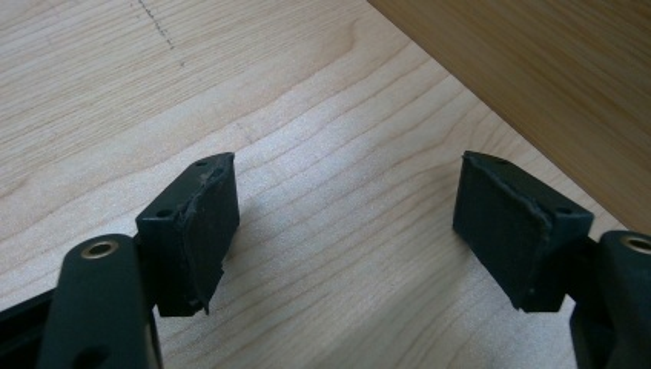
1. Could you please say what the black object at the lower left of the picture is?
It is one of the gripper's fingers, with a dark, worn-looking pad at its tip.
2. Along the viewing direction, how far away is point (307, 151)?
113 millimeters
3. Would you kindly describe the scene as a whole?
Two black gripper fingers reach in from the lower left and lower right, held apart with nothing between them. Below them is a pale surface with a wood-grain pattern, with some faint dark marks near the top left. A darker, browner wood-grain area fills the upper right corner.
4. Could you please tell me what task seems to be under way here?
No clear task; the gripper is open and empty.
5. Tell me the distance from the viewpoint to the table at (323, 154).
113 millimeters
